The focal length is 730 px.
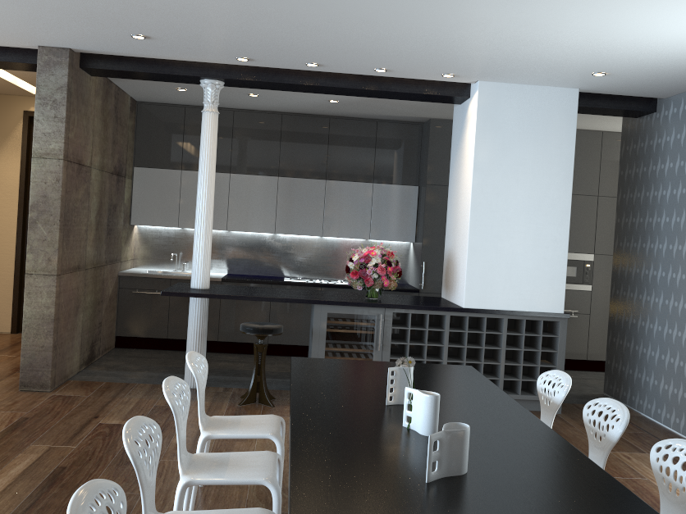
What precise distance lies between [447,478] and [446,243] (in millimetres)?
5031

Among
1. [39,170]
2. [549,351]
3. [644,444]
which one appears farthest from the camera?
[549,351]

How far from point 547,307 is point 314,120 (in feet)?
13.0

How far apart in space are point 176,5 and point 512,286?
3765 millimetres

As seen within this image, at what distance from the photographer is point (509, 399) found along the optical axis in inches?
153

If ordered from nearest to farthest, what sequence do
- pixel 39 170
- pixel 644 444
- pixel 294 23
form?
pixel 294 23 → pixel 644 444 → pixel 39 170

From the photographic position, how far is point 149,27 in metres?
5.40

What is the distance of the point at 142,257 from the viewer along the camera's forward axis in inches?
370

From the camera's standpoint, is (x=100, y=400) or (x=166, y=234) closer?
(x=100, y=400)

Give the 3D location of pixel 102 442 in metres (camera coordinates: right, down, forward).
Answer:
(-1.67, 1.29, 5.08)

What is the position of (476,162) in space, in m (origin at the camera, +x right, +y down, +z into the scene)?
(1.21, -0.85, 6.56)

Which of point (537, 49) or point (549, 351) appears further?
point (549, 351)

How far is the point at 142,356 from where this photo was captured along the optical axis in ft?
27.2

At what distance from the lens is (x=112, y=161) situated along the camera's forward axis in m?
7.95

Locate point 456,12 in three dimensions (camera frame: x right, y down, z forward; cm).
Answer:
(72, -155, 457)

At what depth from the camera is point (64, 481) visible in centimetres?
431

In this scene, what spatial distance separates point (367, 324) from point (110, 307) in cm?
335

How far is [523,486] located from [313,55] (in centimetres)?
429

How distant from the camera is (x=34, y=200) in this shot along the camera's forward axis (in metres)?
6.30

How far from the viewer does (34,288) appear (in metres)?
6.33

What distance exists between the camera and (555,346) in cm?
679

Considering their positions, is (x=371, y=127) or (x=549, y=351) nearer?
(x=549, y=351)

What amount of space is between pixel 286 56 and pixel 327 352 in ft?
8.60
